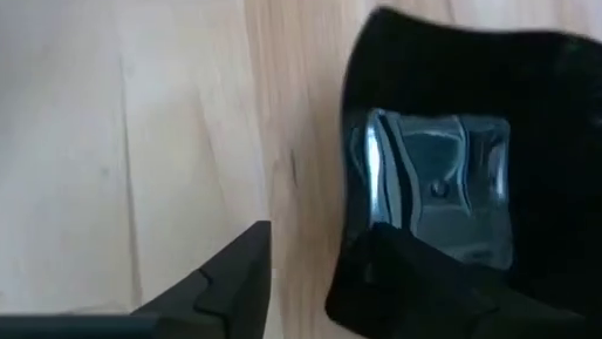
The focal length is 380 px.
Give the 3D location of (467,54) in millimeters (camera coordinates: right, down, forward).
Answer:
(49, -34, 114)

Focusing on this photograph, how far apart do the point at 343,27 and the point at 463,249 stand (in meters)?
0.084

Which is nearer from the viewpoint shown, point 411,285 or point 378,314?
point 411,285

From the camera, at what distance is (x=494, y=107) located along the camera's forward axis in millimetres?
118

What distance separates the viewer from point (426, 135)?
0.120m

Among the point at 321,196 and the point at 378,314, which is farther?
the point at 321,196

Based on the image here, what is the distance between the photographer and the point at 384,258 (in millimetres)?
95

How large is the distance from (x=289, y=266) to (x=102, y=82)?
0.283ft

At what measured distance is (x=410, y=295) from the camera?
81 mm

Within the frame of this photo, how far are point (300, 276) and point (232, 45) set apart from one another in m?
0.081

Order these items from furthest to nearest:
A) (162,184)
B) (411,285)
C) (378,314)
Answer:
(162,184) > (378,314) > (411,285)

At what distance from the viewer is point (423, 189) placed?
11.8 cm

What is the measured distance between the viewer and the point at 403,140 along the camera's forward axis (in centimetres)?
11.8

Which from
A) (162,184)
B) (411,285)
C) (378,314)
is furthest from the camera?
(162,184)

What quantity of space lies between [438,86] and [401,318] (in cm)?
6.9

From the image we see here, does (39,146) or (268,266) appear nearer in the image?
(268,266)

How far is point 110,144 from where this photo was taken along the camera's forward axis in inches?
4.75

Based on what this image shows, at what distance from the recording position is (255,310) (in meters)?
0.081

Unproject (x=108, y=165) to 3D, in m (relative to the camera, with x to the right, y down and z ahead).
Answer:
(-0.062, -0.001, 0.120)

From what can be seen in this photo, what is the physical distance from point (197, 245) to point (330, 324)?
0.166ft

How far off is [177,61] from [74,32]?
35 mm

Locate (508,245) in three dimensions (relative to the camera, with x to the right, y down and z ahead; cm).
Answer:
(6.4, 2.3, 11.9)

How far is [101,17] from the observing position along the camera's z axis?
124 millimetres
